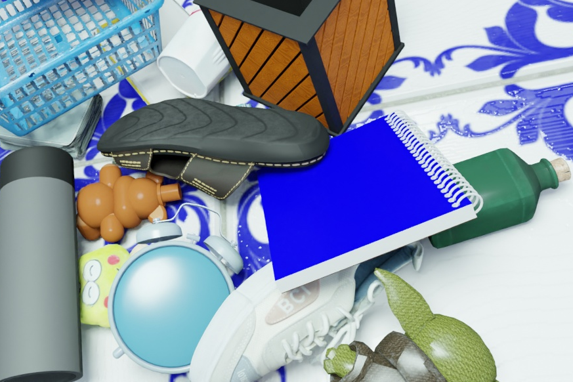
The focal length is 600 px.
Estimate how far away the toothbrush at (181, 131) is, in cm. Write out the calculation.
Edges: (105, 131), (235, 125)
Real size across the view ≈ 16.0 cm
Apparent size = √((235 − 105)² + (131 − 125)²) = 130 px
Depth = focal length × real size / apparent size = 600 × 16.0 / 130 = 73.8 cm
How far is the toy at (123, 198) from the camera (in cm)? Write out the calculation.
Edges: (77, 199), (181, 199)
Real size across the view ≈ 12.1 cm
Apparent size = 181 − 77 = 104 px
Depth = focal length × real size / apparent size = 600 × 12.1 / 104 = 69.8 cm
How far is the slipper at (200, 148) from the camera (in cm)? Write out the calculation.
Edges: (100, 136), (318, 161)
Real size across the view ≈ 24.5 cm
Apparent size = √((318 − 100)² + (161 − 136)²) = 219 px
Depth = focal length × real size / apparent size = 600 × 24.5 / 219 = 67.1 cm
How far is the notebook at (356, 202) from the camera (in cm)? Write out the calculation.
Edges: (271, 263), (471, 185)
Real size across the view ≈ 20.0 cm
Apparent size = √((471 − 271)² + (263 − 185)²) = 215 px
Depth = focal length × real size / apparent size = 600 × 20.0 / 215 = 55.8 cm
